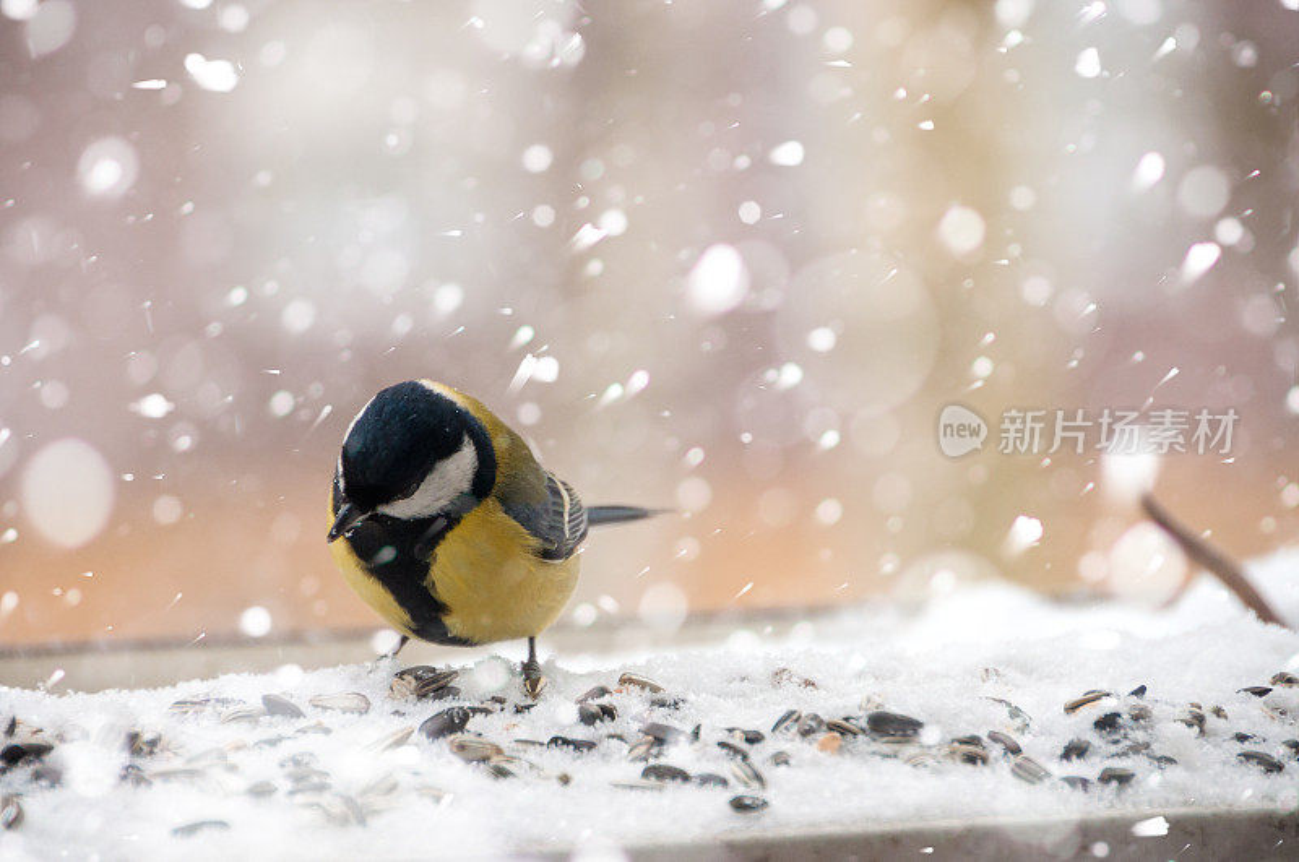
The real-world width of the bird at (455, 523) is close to 0.05 m.
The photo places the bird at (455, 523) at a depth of 0.28 m.
